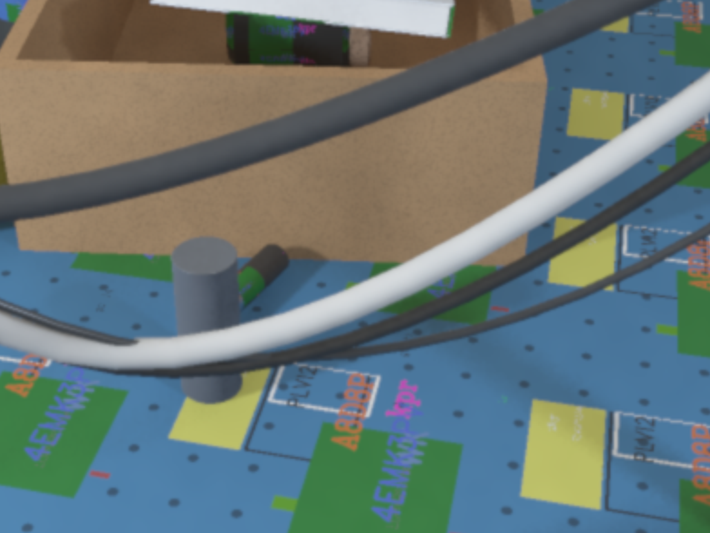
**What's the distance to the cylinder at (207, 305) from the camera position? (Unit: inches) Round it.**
The depth is 24 in.

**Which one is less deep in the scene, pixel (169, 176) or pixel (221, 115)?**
Pixel (169, 176) is nearer.

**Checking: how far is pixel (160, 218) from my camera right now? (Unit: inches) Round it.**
Roughly 29 in.

